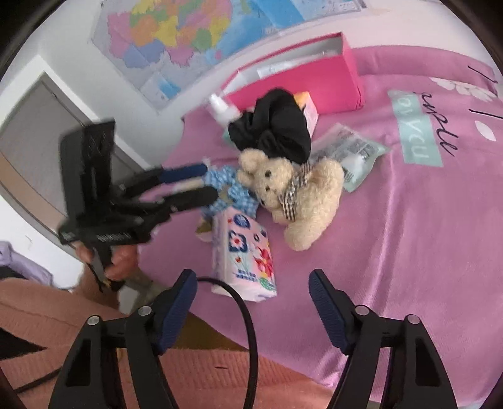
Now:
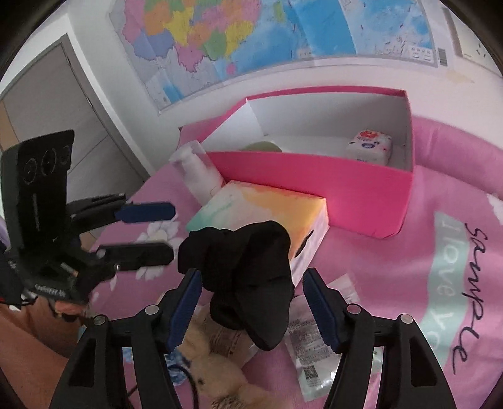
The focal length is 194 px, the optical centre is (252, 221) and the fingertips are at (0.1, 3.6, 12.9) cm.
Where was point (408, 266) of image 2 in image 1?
[377, 112]
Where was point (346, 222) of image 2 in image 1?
[328, 108]
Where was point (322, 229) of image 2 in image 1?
[313, 111]
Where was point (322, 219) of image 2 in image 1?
[310, 104]
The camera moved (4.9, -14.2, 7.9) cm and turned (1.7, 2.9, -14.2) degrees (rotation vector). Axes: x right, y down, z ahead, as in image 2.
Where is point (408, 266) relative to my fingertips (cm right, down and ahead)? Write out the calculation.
Match in image 1: (377, 112)
Lens distortion: too large to triangulate
Depth by eye ≈ 13.4 cm
Right of the camera ≈ 14.6 cm
Down from the camera ≈ 4.3 cm
From the fingertips = (right, down, depth) − fingertips = (14.6, 4.3, 13.4) − (0.1, 3.6, 12.9) = (14.5, 0.7, 0.5) cm
If I closed now, would that point be between the fingertips? no
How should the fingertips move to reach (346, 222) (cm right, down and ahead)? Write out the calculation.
Match in image 1: (328, 108)
Lens distortion: too large to triangulate
Depth by eye ≈ 18.1 cm
Right of the camera ≈ 9.5 cm
Down from the camera ≈ 0.1 cm
From the fingertips = (right, down, depth) − fingertips = (9.5, 0.1, 18.1) − (0.1, 3.6, 12.9) = (9.4, -3.5, 5.2) cm
If I closed now, would that point be between the fingertips? no
